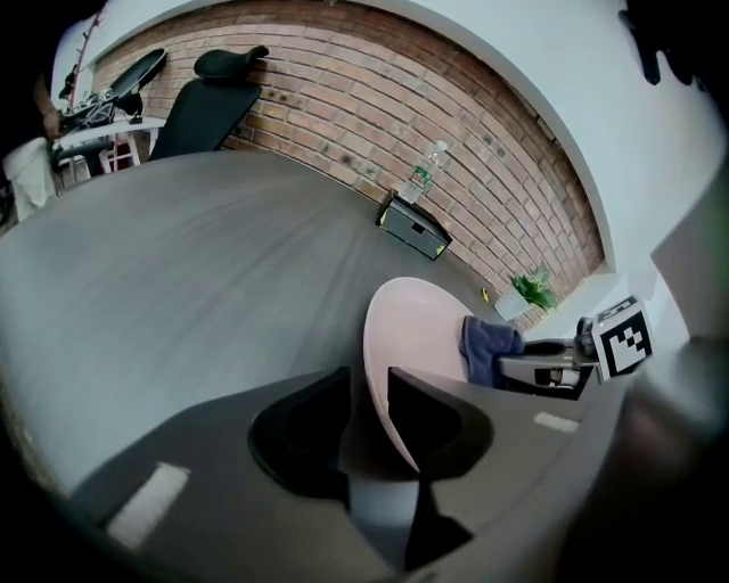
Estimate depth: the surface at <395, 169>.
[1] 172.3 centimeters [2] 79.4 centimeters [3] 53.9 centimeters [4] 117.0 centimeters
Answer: [3] 53.9 centimeters
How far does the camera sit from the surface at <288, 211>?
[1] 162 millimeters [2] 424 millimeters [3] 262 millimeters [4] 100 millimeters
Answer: [3] 262 millimeters
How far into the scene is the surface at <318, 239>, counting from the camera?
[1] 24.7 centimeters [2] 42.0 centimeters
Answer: [1] 24.7 centimeters
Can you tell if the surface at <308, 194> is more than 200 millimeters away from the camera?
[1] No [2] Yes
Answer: [2] Yes
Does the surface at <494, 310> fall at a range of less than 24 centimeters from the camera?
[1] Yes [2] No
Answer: [2] No
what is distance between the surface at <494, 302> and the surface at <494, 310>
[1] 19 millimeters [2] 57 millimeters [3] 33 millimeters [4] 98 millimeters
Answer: [4] 98 millimeters
